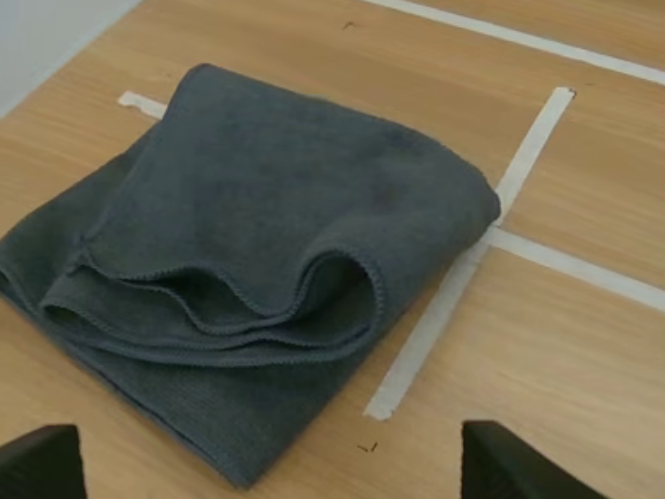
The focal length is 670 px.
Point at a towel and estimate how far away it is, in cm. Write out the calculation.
Location: (243, 255)
Edge pixels: (107, 383), (357, 112)
Size in pixels = √((357 - 107)² + (383 - 112)²) = 369 px
Real size ≈ 18.4 cm
Depth = focal length · real size / size in pixels = 670 · 18.4 / 369 = 33.4 cm
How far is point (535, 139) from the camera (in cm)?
38.4
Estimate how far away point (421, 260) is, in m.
0.280
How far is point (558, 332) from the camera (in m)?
0.312
